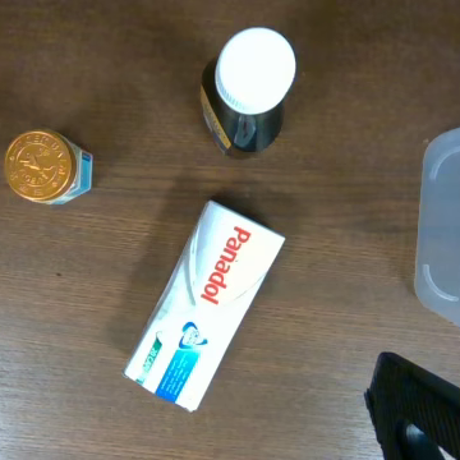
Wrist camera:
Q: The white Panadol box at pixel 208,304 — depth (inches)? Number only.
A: 9.7
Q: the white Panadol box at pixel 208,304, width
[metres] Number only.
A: 0.049
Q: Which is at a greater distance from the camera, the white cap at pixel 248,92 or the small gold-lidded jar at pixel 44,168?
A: small gold-lidded jar
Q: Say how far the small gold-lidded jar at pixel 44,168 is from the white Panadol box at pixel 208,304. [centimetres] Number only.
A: 12.2
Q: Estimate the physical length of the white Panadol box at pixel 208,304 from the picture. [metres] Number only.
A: 0.120
